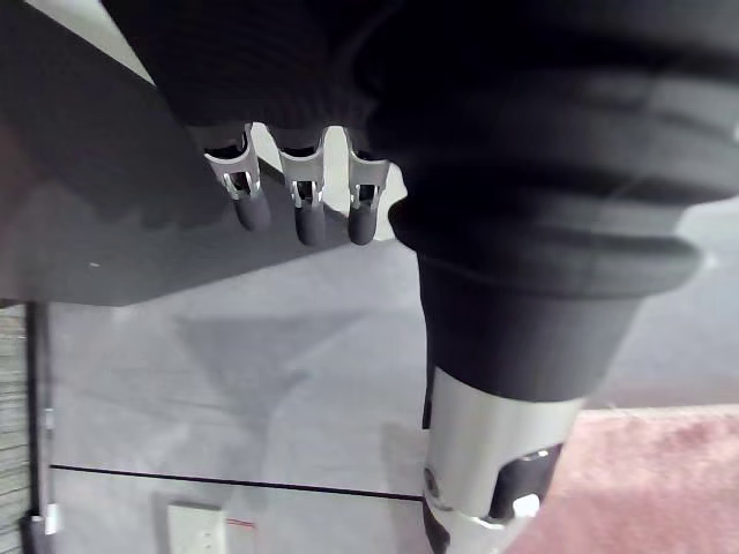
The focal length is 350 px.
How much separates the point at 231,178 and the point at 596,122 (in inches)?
5.22

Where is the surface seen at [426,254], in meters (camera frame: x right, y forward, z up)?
(0.009, 0.063, 0.006)

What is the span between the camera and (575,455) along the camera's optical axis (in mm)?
198

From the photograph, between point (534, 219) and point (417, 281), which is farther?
point (417, 281)

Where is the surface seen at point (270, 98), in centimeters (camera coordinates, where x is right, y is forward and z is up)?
(-2.1, 6.7, 3.6)

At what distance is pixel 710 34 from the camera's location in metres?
0.040

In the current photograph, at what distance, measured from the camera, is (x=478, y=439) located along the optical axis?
65 mm

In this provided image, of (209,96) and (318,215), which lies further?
(318,215)

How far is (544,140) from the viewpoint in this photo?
4.7 centimetres

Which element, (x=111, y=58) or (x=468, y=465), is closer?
(x=468, y=465)

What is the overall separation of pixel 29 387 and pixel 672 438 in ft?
2.642

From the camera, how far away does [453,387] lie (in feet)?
0.218

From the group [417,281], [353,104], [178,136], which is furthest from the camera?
[417,281]

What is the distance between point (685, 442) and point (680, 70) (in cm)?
21.7

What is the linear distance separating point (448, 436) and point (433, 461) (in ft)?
0.035

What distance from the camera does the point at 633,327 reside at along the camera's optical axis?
9.07 inches

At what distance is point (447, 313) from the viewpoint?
6.4 centimetres

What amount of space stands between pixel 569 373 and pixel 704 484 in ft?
0.676

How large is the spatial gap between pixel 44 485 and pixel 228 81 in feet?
2.440

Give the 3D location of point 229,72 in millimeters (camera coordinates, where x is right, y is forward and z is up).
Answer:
(-26, 60, 37)

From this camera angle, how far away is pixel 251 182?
0.149 meters

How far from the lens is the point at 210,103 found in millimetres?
69

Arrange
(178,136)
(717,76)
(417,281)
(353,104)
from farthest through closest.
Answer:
(417,281) > (178,136) > (353,104) > (717,76)
